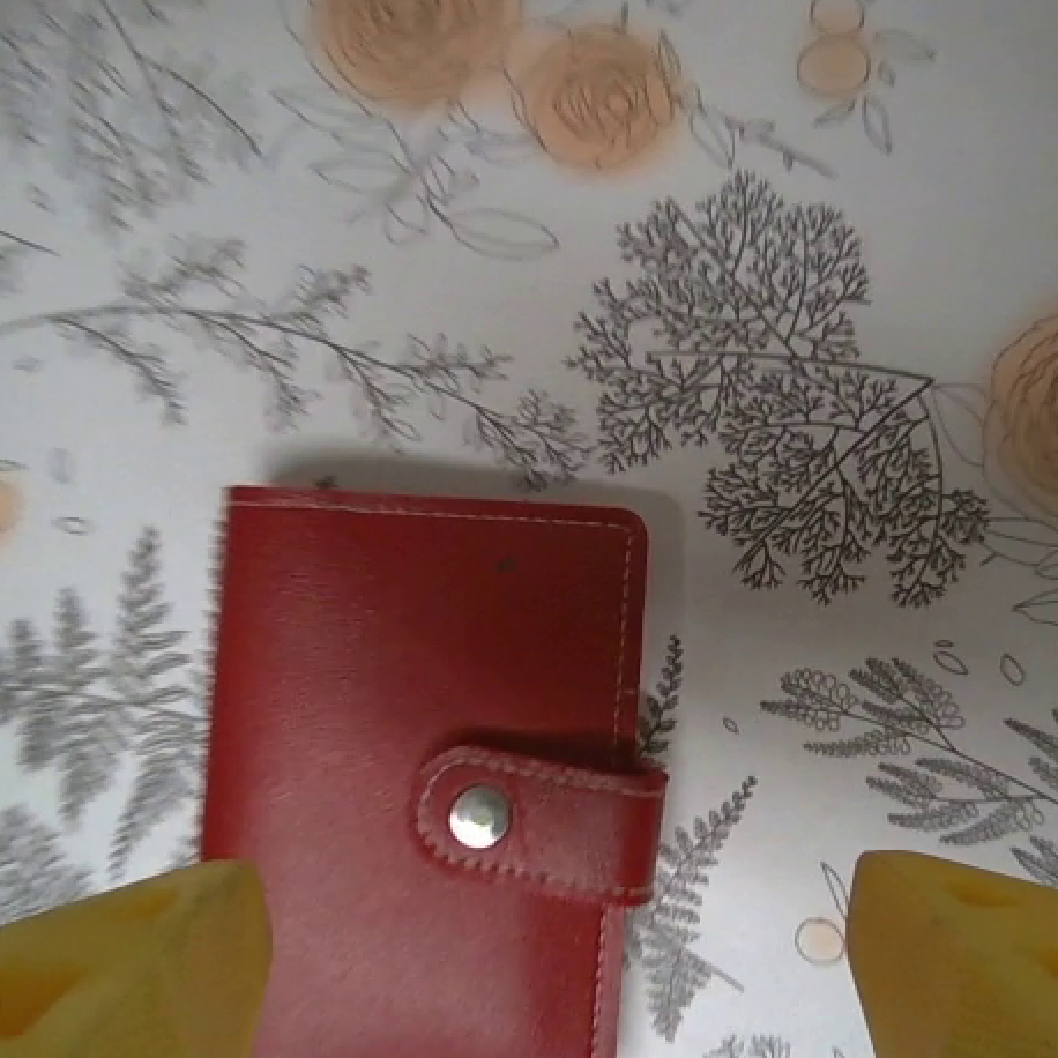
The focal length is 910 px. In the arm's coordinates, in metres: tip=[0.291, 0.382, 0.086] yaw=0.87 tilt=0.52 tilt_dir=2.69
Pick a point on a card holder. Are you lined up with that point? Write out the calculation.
Card holder: pixel (414, 788)
Where the gripper would land: (600, 794)
Offset right in the image ≈ -0.031 m
Offset up in the image ≈ 0.001 m
Image right, in the arm's axes = (cos(yaw), sin(yaw)) = (cos(0.87), sin(0.87)) = (0.645, 0.764)
Image up, in the arm's axes = (-sin(yaw), cos(yaw)) = (-0.764, 0.645)
Move = offset right · image right + offset up · image up = -0.031 · (0.645, 0.764) + 0.001 · (-0.764, 0.645) = (-0.021, -0.023) m
Target = tip + move = (0.291, 0.382) + (-0.021, -0.023) = (0.270, 0.359) m
Distance to move = √((-0.021)² + (-0.023)²) = 0.031 m
Lined up (within 0.02 m)? 0.031 ≥ 0.02, so no
